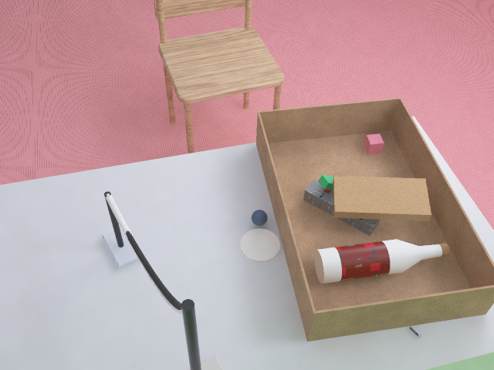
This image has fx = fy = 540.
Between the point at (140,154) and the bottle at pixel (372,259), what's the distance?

156 cm

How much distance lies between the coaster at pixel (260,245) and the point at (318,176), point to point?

28 cm

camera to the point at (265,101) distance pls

278 cm

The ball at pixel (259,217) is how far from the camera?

130 cm

